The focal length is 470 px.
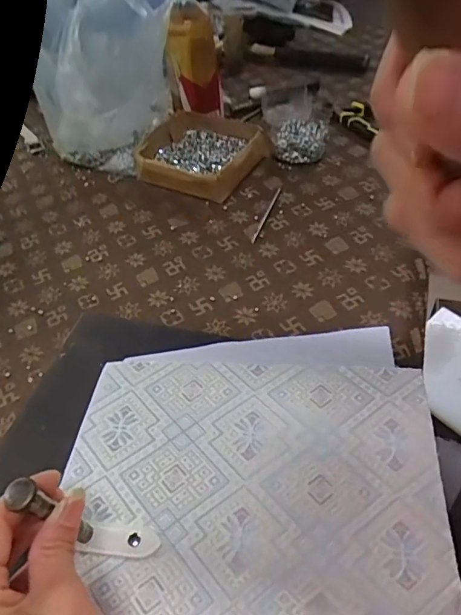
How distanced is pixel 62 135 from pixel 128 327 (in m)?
0.300

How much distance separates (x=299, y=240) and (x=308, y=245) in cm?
1.1

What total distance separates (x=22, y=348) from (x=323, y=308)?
0.942 ft

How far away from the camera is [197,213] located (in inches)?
21.54

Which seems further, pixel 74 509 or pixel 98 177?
pixel 98 177

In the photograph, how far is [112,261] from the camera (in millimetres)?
510

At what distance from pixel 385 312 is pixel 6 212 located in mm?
461

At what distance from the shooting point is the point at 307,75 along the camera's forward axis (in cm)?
71.4

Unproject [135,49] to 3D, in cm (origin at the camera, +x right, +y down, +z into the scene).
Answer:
(-11.3, -30.5, 55.3)

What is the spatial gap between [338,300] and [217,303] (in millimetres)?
117

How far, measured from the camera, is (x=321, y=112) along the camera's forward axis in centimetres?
66.4

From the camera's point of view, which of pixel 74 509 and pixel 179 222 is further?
pixel 179 222

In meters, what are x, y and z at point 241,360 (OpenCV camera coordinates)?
(0.009, 0.045, 0.394)

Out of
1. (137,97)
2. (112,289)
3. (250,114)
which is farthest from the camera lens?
(250,114)

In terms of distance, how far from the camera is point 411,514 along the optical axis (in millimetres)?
309

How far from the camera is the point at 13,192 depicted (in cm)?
60.8

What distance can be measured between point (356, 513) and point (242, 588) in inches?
3.44

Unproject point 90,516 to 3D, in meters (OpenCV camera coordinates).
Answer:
(-0.097, 0.145, 0.324)

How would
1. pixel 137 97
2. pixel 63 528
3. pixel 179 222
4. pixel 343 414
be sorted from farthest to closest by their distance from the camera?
1. pixel 137 97
2. pixel 179 222
3. pixel 343 414
4. pixel 63 528

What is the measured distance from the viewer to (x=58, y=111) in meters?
0.560

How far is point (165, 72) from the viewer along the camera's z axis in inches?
24.10

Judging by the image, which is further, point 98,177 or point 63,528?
point 98,177

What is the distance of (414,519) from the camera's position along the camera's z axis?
1.005 feet
